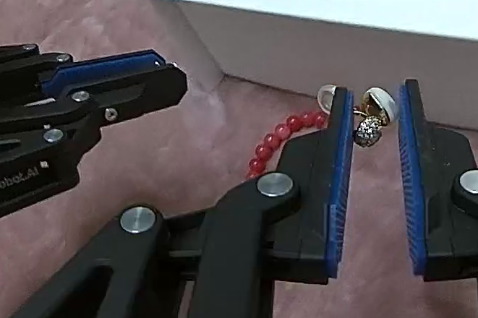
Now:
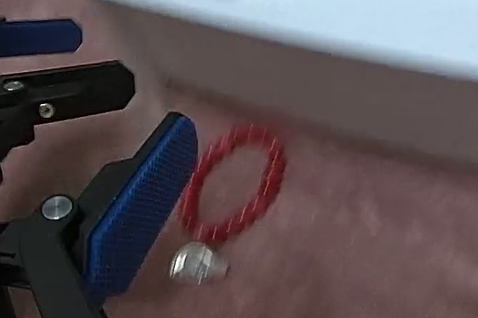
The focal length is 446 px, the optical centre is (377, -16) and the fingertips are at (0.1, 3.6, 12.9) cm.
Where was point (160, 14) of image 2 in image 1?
[218, 11]
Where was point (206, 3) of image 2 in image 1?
[258, 0]
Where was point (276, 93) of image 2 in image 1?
[330, 78]
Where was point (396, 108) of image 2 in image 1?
[438, 83]
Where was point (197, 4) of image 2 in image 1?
[251, 1]
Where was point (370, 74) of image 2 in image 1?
[415, 55]
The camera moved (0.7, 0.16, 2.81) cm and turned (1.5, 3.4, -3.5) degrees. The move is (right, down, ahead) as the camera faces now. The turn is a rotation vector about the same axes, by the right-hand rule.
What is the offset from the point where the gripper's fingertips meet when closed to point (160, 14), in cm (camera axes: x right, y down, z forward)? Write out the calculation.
In image 1: (218, 11)
Lens distortion: too large to triangulate
Depth ≈ 22.4 cm
Right of the camera ≈ -11.9 cm
Down from the camera ≈ 1.7 cm
Offset = (right, down, depth) - fingertips = (-11.9, 1.7, 22.4) - (0.1, 3.6, 12.9) = (-12.0, -1.9, 9.5) cm
Between the fingers? no
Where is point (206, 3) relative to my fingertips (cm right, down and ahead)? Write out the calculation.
In image 1: (258, 0)
Lens distortion: too large to triangulate
Depth ≈ 19.2 cm
Right of the camera ≈ -7.8 cm
Down from the camera ≈ 0.9 cm
Offset = (right, down, depth) - fingertips = (-7.8, 0.9, 19.2) - (0.1, 3.6, 12.9) = (-7.9, -2.7, 6.3) cm
Between the fingers? no
